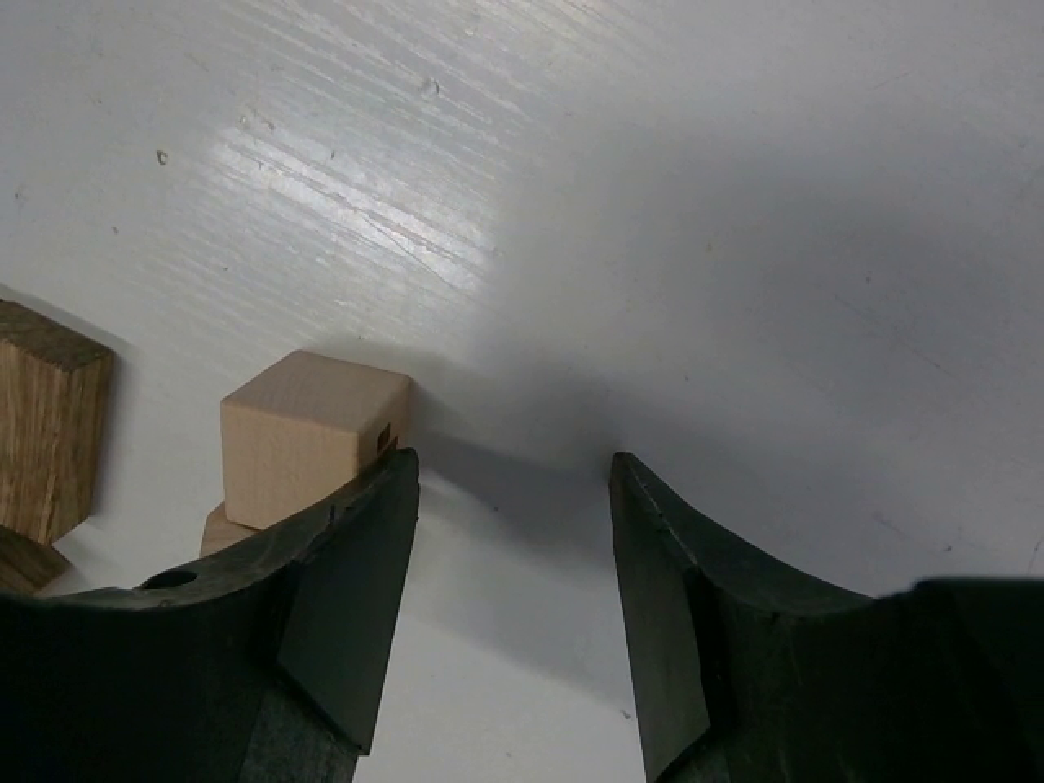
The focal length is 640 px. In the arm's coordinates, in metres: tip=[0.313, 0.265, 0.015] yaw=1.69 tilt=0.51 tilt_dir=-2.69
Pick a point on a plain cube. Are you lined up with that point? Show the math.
Plain cube: at (317, 416)
Going straight down, the gripper lands at: (516, 458)
Offset right in the image ≈ -0.034 m
Offset up in the image ≈ 0.020 m
Image right, in the arm's axes = (cos(yaw), sin(yaw)) = (cos(1.69), sin(1.69)) = (-0.119, 0.993)
Image up, in the arm's axes = (-sin(yaw), cos(yaw)) = (-0.993, -0.119)
Move = offset right × image right + offset up × image up = -0.034 × (-0.119, 0.993) + 0.020 × (-0.993, -0.119) = (-0.016, -0.036) m
Goal = tip + move = (0.313, 0.265) + (-0.016, -0.036) = (0.297, 0.229) m
Distance to move = √((-0.016)² + (-0.036)²) = 0.039 m
Lined up (within 0.02 m)? 0.039 ≥ 0.02, so no
